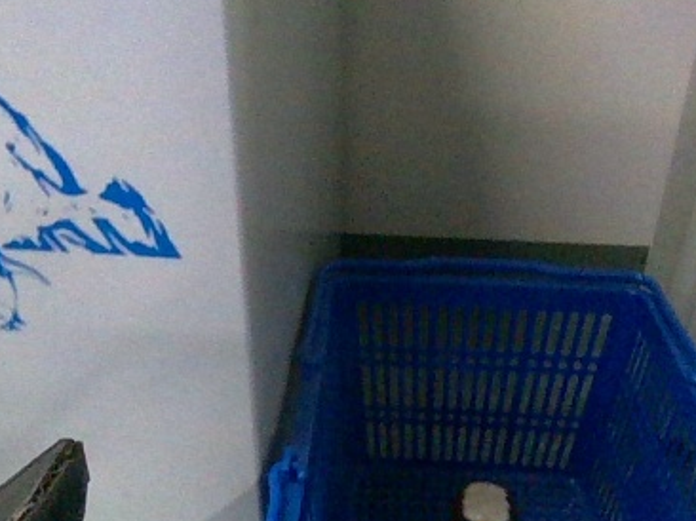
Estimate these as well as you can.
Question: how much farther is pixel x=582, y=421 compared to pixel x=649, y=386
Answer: approximately 0.116 m

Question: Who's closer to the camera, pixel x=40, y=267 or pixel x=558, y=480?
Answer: pixel x=40, y=267

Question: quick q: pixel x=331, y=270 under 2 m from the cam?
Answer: yes

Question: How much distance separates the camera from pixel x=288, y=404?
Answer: approximately 0.579 m

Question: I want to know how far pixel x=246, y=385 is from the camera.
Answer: approximately 0.480 m

